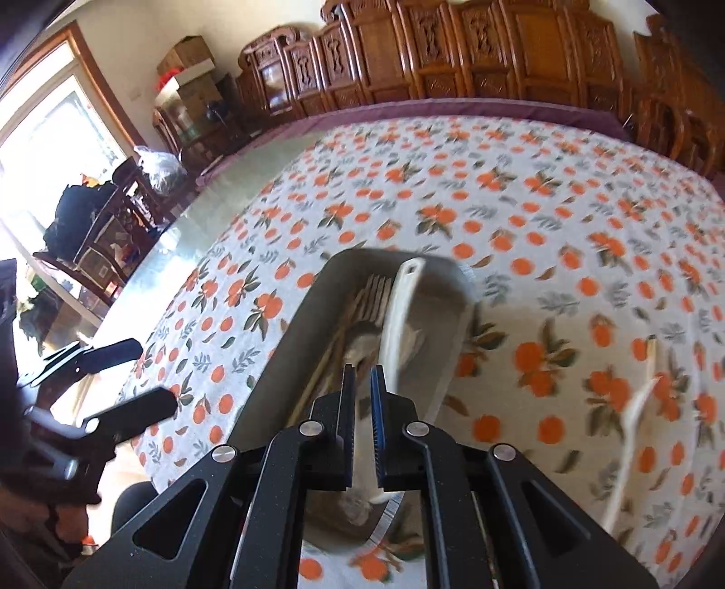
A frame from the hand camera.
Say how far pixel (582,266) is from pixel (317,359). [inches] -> approx 10.5 inches
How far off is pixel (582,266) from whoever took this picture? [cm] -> Estimated at 20.6 centimeters.
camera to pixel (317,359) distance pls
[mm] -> Around 235 millimeters.
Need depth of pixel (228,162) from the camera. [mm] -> Looks like 1195 millimeters.
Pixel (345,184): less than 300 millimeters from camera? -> No
